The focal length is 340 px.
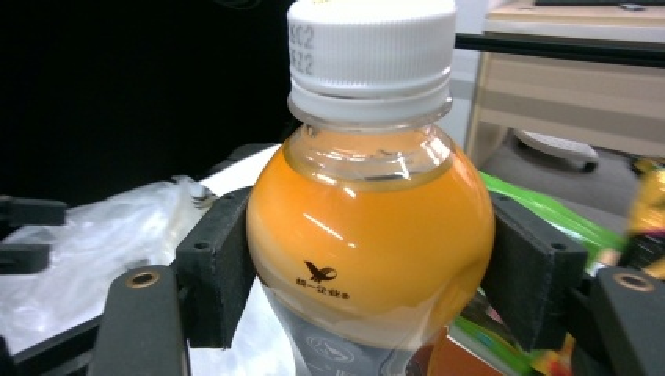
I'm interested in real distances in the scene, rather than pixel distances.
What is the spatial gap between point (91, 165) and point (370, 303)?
136.2 centimetres

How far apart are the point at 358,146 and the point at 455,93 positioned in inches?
58.18

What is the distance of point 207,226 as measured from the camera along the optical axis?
79mm

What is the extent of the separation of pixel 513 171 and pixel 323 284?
1.79 meters

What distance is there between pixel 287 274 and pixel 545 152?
75.28 inches

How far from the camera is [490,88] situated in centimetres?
133.0

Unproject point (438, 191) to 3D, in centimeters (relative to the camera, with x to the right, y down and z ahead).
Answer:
(2.1, 0.1, 6.8)

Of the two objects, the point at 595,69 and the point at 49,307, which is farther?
the point at 595,69

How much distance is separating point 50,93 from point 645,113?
181.7 cm

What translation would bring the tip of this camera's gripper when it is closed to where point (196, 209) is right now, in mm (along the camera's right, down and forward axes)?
(-129, 10, 191)

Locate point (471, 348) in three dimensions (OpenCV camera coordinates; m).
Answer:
(0.124, 0.141, 0.299)

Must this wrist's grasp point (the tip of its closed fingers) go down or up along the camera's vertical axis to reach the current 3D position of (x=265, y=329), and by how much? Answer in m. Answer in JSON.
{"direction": "down", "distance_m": 0.100}

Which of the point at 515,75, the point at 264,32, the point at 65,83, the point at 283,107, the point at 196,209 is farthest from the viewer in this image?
the point at 283,107

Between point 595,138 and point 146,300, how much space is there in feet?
4.90

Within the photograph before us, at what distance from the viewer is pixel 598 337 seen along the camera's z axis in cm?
6.2

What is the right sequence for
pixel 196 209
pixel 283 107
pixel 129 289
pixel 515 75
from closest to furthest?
pixel 129 289, pixel 196 209, pixel 515 75, pixel 283 107

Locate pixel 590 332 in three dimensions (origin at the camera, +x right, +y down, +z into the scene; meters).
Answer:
(0.049, 0.027, 0.064)

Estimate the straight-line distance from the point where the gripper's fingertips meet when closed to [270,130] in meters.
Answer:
1.59

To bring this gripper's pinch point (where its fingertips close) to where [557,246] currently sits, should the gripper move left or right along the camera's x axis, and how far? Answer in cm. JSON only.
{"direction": "right", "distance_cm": 3.8}

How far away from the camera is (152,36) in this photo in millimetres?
1141

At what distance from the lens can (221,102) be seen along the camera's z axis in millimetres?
1412

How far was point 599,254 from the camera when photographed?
22.9cm

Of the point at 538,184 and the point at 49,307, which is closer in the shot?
the point at 49,307

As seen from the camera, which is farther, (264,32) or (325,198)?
(264,32)

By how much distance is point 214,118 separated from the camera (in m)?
1.42

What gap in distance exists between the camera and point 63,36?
968mm

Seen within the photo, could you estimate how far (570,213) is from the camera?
0.26 metres
